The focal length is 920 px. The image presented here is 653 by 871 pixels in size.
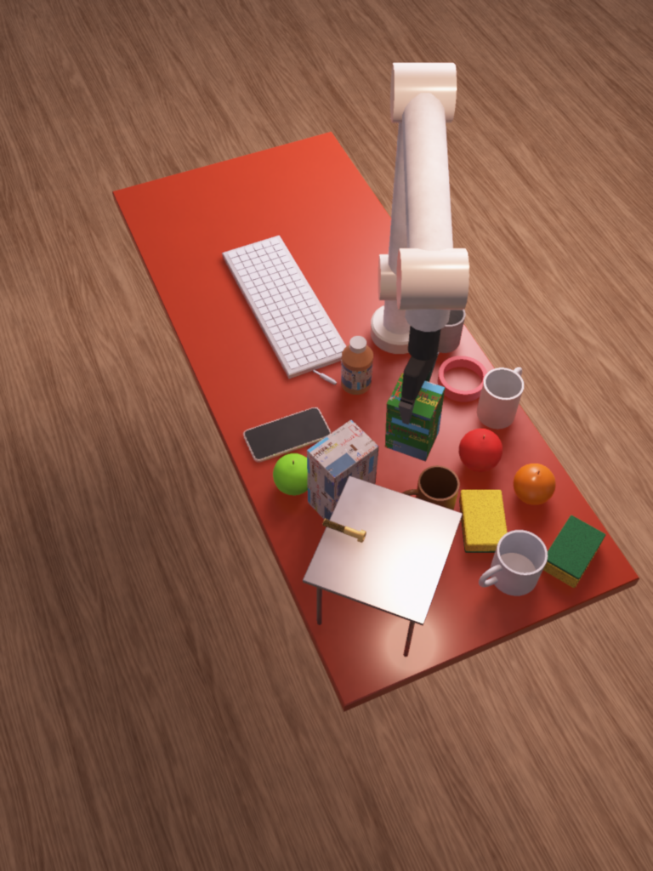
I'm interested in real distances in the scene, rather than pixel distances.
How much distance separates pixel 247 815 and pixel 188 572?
2.056 feet

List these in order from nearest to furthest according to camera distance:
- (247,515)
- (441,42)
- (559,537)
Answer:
(559,537), (247,515), (441,42)

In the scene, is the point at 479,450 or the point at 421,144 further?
the point at 479,450

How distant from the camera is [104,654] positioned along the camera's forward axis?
2263mm

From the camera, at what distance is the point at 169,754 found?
212.6cm

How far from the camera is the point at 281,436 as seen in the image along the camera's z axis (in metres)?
1.66

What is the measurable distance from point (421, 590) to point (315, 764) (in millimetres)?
985

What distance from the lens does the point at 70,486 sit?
8.325 feet

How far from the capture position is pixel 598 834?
2.03 metres

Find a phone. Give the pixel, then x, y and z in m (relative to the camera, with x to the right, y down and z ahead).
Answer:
(286, 435), at (-0.072, -0.001, 1.663)

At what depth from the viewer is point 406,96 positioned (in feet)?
4.39

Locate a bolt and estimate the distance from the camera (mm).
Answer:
(345, 530), 1344 mm

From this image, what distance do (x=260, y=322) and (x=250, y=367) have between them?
0.340 feet

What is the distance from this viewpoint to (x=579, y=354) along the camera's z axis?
281.8 cm

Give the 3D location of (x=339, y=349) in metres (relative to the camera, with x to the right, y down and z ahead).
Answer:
(0.025, -0.166, 1.768)

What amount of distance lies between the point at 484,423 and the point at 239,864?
1.11 m

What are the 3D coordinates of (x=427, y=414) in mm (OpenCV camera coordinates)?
(157, -33, 1431)

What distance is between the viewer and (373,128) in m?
3.44

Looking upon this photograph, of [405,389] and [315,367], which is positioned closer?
[405,389]
